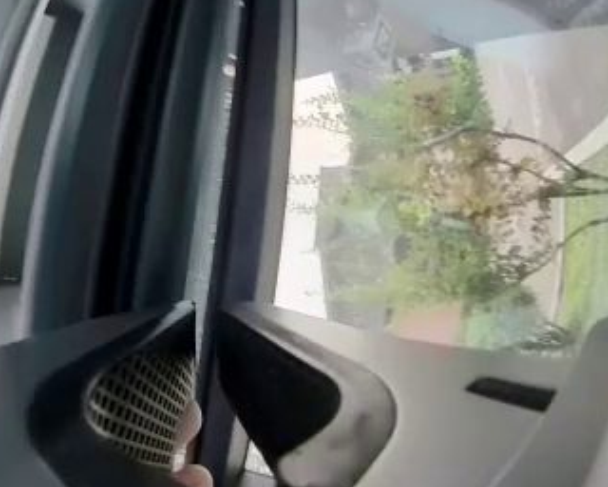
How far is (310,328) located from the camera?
0.297ft

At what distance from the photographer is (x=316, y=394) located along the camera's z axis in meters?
0.073

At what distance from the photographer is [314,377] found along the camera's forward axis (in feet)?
0.240

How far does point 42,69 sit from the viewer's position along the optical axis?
0.420m

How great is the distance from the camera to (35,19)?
10.2 cm

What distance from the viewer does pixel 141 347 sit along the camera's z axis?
7.1 centimetres

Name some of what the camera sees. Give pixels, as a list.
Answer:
- bar (230,56)
